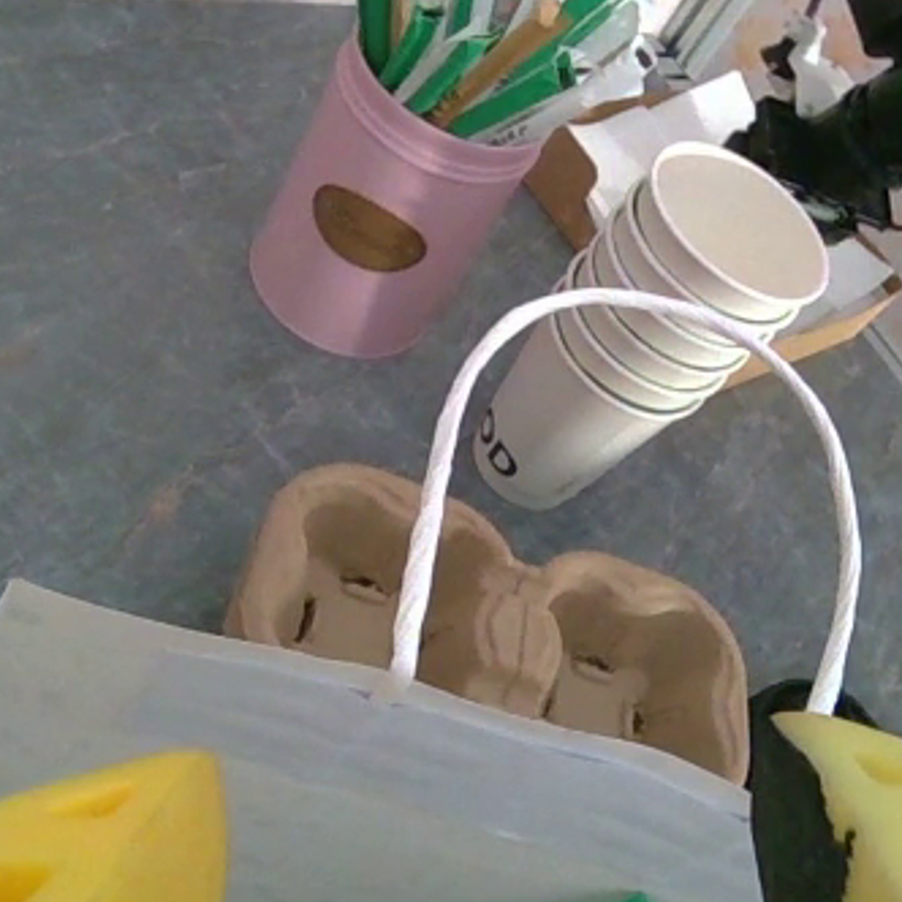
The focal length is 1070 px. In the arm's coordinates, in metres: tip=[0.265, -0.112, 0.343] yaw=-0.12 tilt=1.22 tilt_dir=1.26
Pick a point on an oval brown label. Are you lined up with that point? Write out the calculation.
Oval brown label: pixel (357, 224)
Going straight down, the gripper lands: below the picture
Gap right in the picture: about 0.053 m
Gap up in the picture: about 0.348 m
Picture right, in the arm's axes = (cos(yaw), sin(yaw)) = (cos(-0.12), sin(-0.12)) = (0.993, -0.120)
Picture up, in the arm's axes = (-sin(yaw), cos(yaw)) = (0.120, 0.993)
Move = gap right * picture right + gap up * picture up = 0.053 * (0.993, -0.120) + 0.348 * (0.120, 0.993) = (0.094, 0.339) m
New position = tip + move = (0.265, -0.112) + (0.094, 0.339) = (0.359, 0.227) m
Distance to move = sqrt(0.094^2 + 0.339^2) = 0.352 m
Lined up (within 0.02 m)? 0.352 >= 0.02, so no
